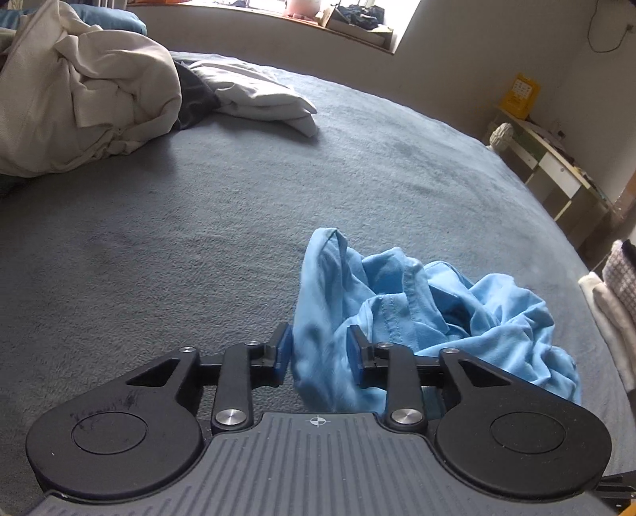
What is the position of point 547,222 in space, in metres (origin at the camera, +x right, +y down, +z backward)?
(0.664, -0.116, -0.674)

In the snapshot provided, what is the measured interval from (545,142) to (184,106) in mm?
1583

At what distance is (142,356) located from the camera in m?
0.158

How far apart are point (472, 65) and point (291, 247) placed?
1.695 m

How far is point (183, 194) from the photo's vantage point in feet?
0.874

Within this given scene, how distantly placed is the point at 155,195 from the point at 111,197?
0.047 m

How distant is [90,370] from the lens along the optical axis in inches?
5.38

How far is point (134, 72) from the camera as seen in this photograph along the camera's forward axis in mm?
254

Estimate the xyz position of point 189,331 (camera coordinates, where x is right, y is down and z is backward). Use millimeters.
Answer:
(-86, 46, -182)

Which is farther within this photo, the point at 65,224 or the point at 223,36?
the point at 223,36

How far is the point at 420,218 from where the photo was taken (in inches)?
14.90

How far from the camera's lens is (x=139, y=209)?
236 millimetres

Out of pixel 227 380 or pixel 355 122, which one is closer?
pixel 227 380

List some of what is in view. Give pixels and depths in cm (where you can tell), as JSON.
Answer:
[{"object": "grey bed cover", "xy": [198, 237], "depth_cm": 23.6}, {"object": "crumpled light blue garment", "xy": [437, 310]}, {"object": "folded white garment", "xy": [262, 95], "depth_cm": 39.9}, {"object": "low cabinet", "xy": [557, 170], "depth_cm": 106.9}]

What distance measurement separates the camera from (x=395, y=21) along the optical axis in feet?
4.021

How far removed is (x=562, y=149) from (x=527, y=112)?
0.304 meters

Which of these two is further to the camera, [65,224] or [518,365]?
[65,224]

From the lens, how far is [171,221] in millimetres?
238
